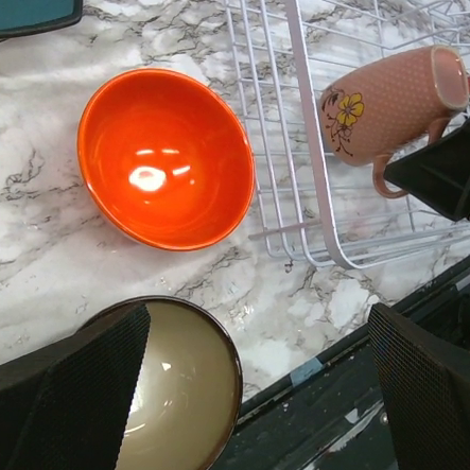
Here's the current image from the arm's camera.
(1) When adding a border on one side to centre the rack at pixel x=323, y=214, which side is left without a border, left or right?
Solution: Left.
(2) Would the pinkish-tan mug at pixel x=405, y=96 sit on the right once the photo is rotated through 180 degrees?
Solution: No.
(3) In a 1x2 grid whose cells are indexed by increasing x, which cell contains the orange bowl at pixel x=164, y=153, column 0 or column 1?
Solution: Column 0.
